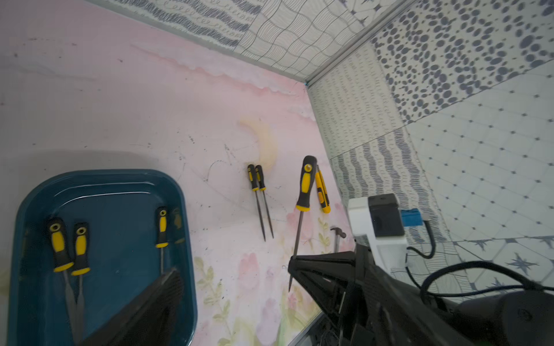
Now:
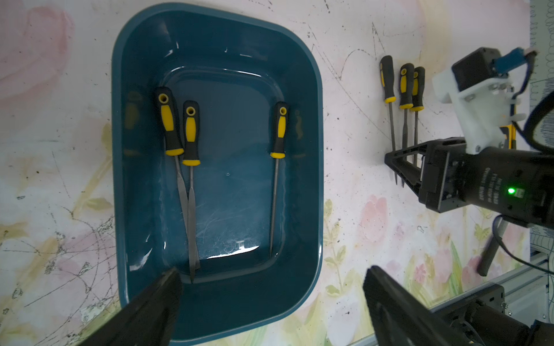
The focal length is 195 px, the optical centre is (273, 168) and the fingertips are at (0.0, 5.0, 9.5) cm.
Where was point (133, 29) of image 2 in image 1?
[36, 194]
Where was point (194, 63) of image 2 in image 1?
[83, 194]
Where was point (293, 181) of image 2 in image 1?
[176, 261]
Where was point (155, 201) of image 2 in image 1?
[40, 317]
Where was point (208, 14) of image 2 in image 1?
[96, 173]
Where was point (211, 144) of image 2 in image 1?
[100, 250]
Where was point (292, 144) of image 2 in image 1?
[174, 233]
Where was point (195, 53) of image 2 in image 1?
[85, 188]
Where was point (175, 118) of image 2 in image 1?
[65, 239]
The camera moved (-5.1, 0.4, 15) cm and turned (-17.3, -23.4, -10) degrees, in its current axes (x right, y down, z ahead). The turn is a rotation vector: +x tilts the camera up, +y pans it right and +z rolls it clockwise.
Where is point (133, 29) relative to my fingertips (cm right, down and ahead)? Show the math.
Same point in image 1: (36, 194)
Lens distortion: small, but non-square pixels can throw off triangulation
Estimated depth ≈ 13.4 cm
Right of the camera ≈ -9.6 cm
Down from the camera ≈ -9.0 cm
From the fingertips = (right, down, depth) - fingertips = (-9.6, -9.0, 13.4) - (0.0, 5.0, 9.5) = (-9.6, -14.0, 3.9) cm
Would closing now pinch that exact spot? no
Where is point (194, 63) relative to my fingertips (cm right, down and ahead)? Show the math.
Same point in image 1: (83, 194)
Lens distortion: small, but non-square pixels can throw off triangulation
Estimated depth ≈ 19.9 cm
Right of the camera ≈ -8.1 cm
Down from the camera ≈ -10.1 cm
From the fingertips = (right, down, depth) - fingertips = (-8.1, -10.1, 19.9) - (0.0, 5.0, 9.5) = (-8.1, -15.1, 10.4) cm
Would closing now pinch that exact spot? no
